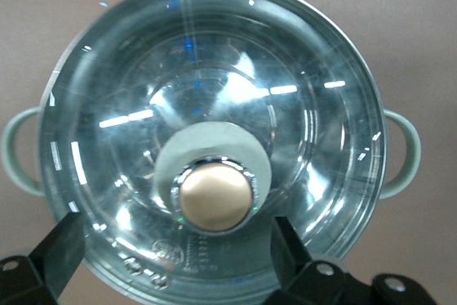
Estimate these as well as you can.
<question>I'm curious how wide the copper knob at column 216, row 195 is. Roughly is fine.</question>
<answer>3 cm</answer>
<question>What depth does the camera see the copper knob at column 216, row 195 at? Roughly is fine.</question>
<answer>15 cm</answer>
